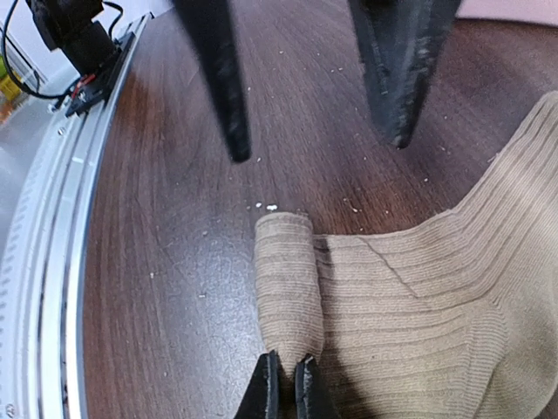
The gripper tips — how far from the tan-brown ribbed sock?
roughly 5.5 cm
